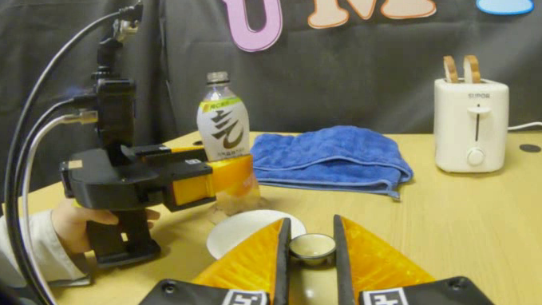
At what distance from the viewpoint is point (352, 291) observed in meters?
0.08

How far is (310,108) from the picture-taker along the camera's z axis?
2.571ft

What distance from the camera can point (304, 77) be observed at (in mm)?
756

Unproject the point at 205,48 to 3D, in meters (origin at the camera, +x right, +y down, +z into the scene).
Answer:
(-0.278, -0.457, 0.934)

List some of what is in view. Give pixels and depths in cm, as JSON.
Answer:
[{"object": "teacup lid", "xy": [314, 247], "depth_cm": 12.3}]

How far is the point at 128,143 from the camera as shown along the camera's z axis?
0.722ft

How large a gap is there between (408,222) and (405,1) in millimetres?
614

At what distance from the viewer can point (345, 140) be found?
476 mm

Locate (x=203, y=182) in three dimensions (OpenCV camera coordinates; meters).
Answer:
(-0.071, 0.037, 0.263)

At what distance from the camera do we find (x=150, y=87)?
102.5 centimetres

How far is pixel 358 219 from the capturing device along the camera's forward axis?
1.030ft

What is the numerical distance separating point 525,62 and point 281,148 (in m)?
0.64

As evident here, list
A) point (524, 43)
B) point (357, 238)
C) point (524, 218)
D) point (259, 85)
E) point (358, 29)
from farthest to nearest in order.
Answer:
point (259, 85) → point (358, 29) → point (524, 43) → point (524, 218) → point (357, 238)

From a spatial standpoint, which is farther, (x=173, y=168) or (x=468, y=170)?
(x=468, y=170)

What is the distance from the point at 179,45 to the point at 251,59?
0.40 meters

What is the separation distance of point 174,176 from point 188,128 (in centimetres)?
94.3

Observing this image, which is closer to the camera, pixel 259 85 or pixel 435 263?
pixel 435 263

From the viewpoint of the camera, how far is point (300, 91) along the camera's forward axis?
78.2cm
